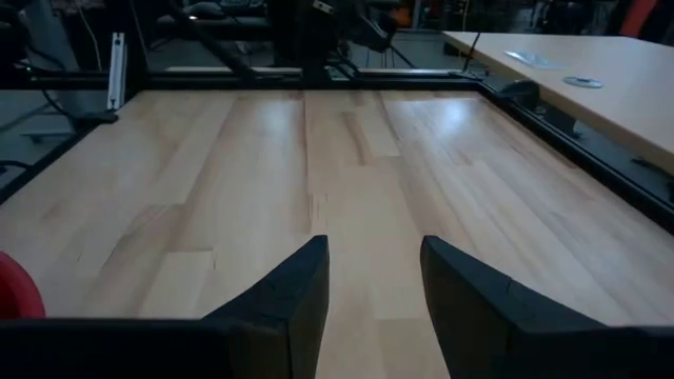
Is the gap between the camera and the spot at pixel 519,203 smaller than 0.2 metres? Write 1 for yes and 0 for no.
0

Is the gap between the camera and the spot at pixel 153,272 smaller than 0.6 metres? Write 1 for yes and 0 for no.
1

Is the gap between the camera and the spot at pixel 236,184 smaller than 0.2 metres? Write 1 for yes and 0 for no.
0

